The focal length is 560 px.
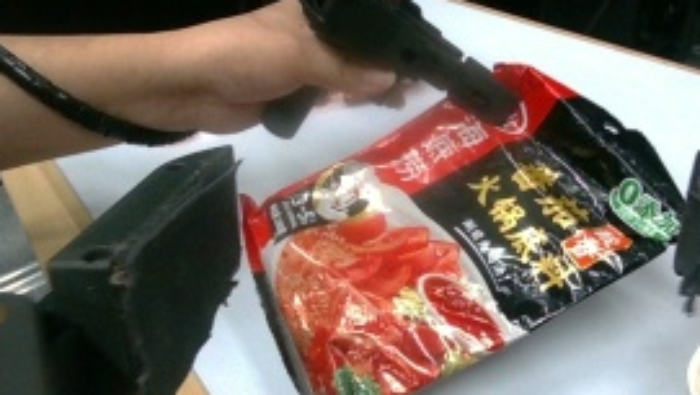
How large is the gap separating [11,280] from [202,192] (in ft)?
4.874

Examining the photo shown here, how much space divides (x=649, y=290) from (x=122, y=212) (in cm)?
31.4

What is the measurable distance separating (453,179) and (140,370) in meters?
0.260

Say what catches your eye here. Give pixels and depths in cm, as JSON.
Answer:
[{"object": "packet", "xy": [463, 233], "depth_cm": 29.0}]

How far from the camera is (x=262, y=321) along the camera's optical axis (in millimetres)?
334

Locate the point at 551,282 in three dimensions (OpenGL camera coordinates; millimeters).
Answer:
(94, -40, -258)

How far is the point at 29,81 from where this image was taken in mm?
295

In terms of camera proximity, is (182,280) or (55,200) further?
(55,200)

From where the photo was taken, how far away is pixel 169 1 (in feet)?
4.120

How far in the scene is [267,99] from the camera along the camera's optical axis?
32.5cm

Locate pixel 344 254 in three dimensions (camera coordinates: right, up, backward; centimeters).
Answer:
(-0.2, -3.0, -30.2)

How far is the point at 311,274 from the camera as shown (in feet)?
0.978

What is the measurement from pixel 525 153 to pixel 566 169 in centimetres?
2.5

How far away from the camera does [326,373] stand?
0.264 metres

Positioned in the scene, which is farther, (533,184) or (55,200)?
(55,200)

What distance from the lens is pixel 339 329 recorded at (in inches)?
10.76

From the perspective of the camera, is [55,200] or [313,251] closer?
[313,251]

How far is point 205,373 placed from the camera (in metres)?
0.311
